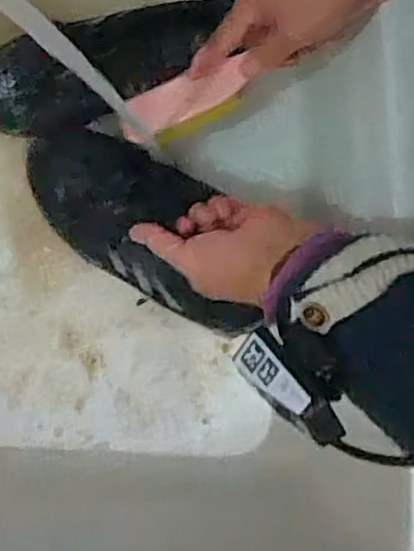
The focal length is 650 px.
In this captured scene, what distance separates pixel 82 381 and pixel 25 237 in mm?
140

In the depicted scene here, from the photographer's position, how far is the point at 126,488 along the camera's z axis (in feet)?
1.88

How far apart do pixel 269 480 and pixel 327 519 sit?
50 millimetres

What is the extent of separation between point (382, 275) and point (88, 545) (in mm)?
323

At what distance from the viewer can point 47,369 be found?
1.920 feet

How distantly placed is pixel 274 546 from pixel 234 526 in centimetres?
3.2

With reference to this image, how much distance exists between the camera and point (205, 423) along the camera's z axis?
1.949 ft

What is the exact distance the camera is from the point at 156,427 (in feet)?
1.94

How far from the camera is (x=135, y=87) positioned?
0.53m

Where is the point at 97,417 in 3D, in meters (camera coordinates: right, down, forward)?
(-0.097, 0.120, 0.585)

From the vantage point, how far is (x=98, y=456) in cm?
57.9

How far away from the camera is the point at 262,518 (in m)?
0.57

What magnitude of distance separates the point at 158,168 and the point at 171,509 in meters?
0.28

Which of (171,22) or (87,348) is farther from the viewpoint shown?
(87,348)

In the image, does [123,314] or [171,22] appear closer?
[171,22]

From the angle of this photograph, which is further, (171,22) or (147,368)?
(147,368)

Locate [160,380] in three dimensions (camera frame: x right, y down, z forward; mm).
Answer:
(-43, 89, 597)

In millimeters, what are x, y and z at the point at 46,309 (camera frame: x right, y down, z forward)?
(-147, 31, 594)

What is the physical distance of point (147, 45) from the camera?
53.1 cm

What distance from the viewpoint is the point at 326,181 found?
54.3 centimetres

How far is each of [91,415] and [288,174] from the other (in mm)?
268
